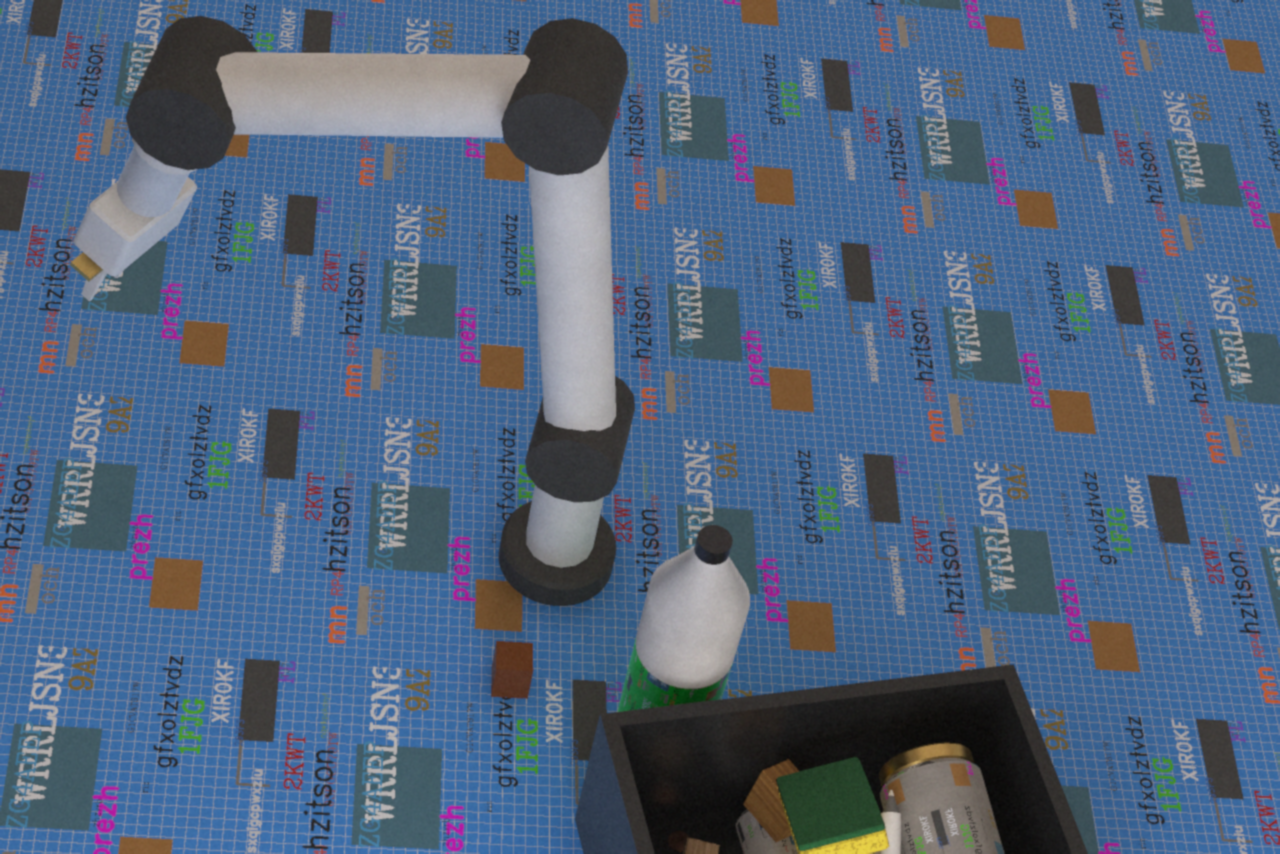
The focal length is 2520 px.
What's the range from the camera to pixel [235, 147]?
2.75m

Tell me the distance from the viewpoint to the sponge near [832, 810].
2.11m

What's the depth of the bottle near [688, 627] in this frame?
2.13m

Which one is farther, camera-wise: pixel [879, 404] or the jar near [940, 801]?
Pixel [879, 404]

